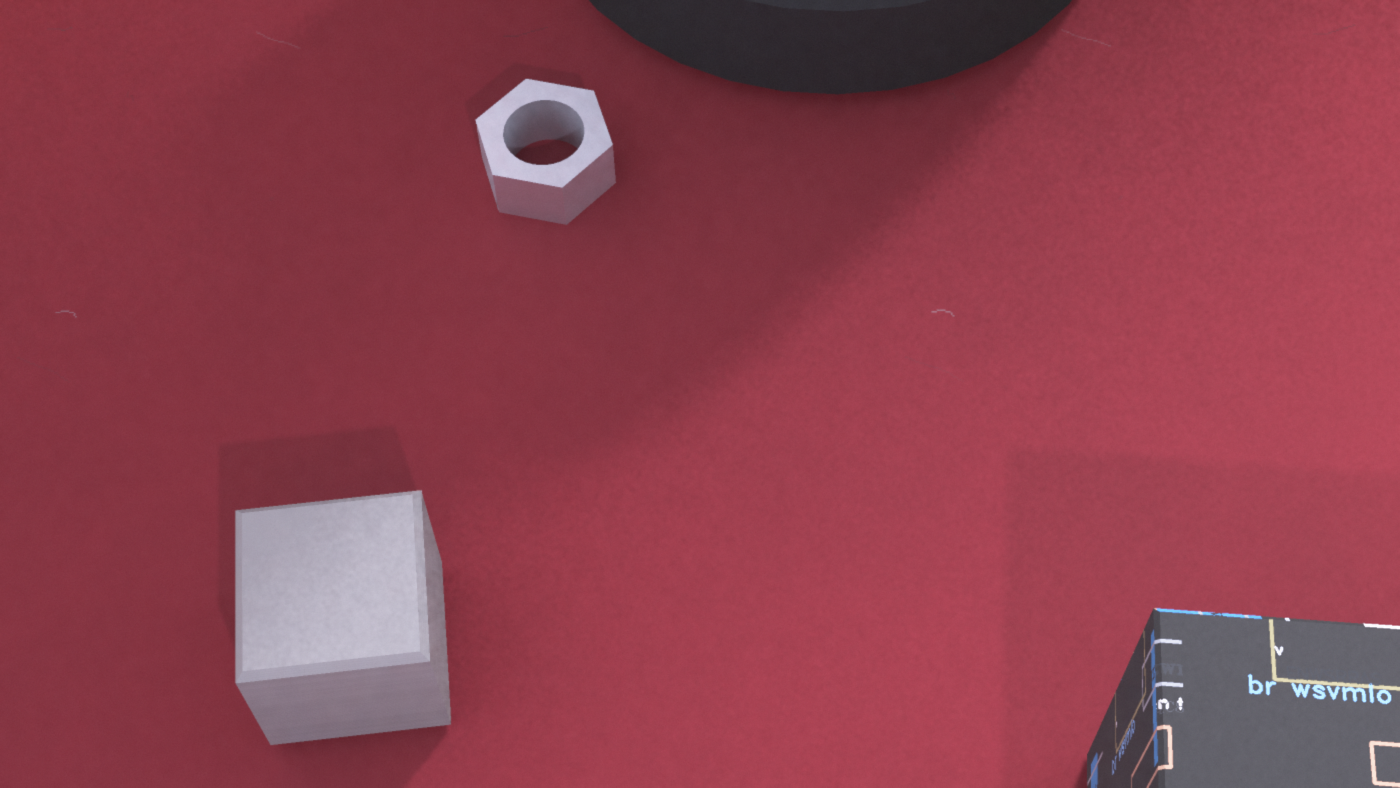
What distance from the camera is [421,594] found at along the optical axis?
345mm

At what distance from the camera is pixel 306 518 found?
0.351 meters

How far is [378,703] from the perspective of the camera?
13.88 inches

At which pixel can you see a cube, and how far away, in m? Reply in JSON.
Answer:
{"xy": [341, 618], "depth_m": 0.342}

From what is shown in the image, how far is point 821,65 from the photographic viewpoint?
1.395 ft

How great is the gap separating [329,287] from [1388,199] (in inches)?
8.77

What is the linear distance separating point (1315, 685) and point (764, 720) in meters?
0.106

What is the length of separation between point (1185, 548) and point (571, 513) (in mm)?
118

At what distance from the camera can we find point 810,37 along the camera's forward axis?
418mm

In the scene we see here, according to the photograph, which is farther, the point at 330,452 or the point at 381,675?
the point at 330,452

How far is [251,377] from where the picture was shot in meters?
0.404

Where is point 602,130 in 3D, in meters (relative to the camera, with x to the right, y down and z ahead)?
(-0.020, -0.055, 0.417)

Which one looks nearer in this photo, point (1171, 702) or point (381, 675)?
point (1171, 702)

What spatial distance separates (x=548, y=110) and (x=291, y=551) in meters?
0.122

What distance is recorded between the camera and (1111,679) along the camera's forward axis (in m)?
0.370

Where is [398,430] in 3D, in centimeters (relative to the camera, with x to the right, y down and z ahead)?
(-6.0, 0.7, 39.8)

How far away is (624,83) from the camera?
440 mm
